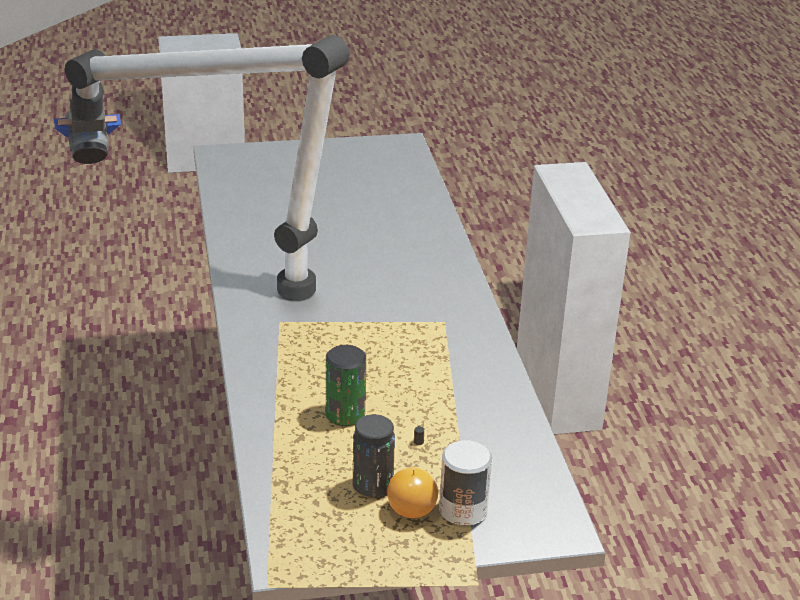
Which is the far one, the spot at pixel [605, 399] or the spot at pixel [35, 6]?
the spot at pixel [35, 6]

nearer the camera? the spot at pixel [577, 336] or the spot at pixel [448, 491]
the spot at pixel [448, 491]

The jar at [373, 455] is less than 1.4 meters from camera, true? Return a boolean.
false

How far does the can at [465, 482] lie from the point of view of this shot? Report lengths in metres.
2.02 meters

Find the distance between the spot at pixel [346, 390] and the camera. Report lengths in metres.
2.22 meters

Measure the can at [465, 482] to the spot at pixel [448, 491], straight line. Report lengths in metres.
0.04 meters

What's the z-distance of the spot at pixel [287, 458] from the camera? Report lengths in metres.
2.19 meters

